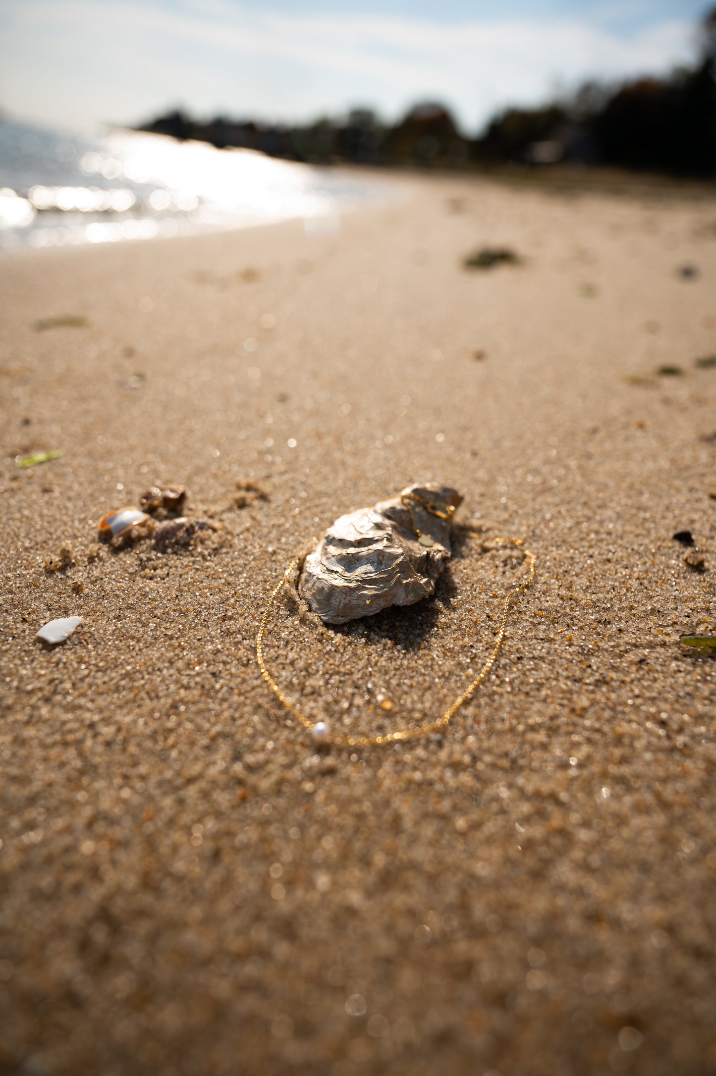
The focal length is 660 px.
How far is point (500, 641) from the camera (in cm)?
37.3
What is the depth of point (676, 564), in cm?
42.7
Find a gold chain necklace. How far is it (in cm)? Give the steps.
Pixel: (431, 726)
Opposite edges: (300, 721), (521, 542)
Apparent span = √((521 − 300)² + (721 − 542)²) = 284 px
Physical span ≈ 14.0 cm
Distance from the camera = focal length × physical span ÷ apparent span = 660 × 14.0 ÷ 284 = 32.5 cm
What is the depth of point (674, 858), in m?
0.281
